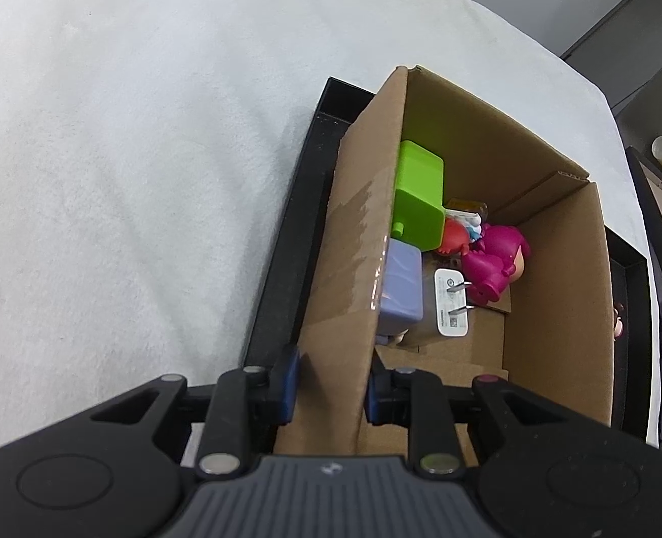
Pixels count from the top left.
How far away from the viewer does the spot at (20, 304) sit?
I'd say 15.6 cm.
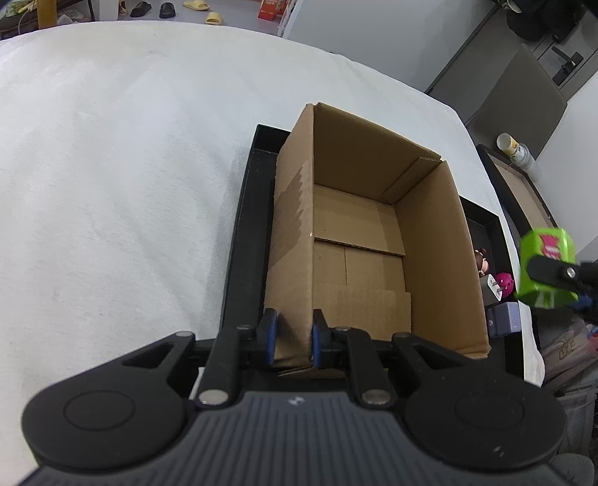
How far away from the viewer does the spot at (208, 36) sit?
I'd say 39.7 cm.
